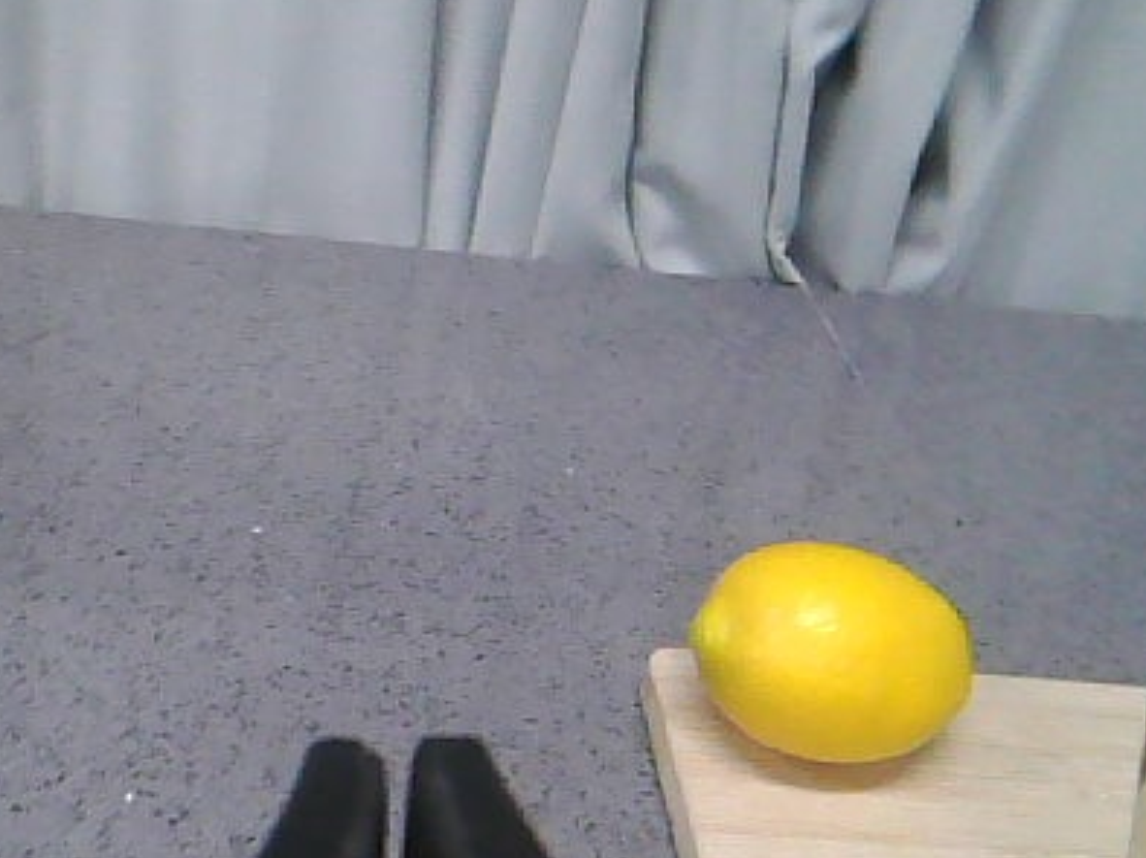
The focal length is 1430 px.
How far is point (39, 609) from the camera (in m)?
0.48
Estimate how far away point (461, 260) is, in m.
0.75
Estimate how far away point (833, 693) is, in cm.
40.5
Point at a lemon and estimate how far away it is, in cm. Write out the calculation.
Position in the image: (836, 652)
Edges: (696, 651), (970, 651)
Span in the image = 970 - 696 = 274 px
Real span ≈ 8.0 cm
Distance = focal length * real span / span in the image = 1430 * 8.0 / 274 = 41.8 cm
